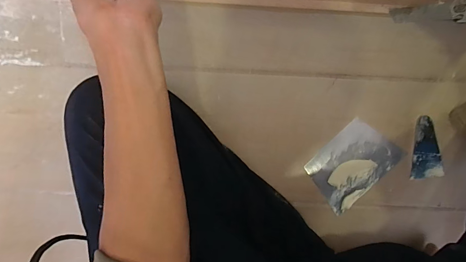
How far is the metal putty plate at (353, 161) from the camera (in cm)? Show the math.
Opposite edges: (331, 209), (399, 146)
Real span ≈ 14.5 cm
Span in the image = √((399 - 331)² + (209 - 146)²) = 93 px
Focal length ≈ 310 px
Depth = focal length · real span / span in the image = 310 · 14.5 / 93 = 48.3 cm
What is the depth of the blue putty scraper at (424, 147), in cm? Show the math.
Opposite edges: (420, 116), (428, 178)
Real span ≈ 9.6 cm
Span in the image = √((428 - 420)² + (178 - 116)²) = 63 px
Depth = focal length · real span / span in the image = 310 · 9.6 / 63 = 47.2 cm
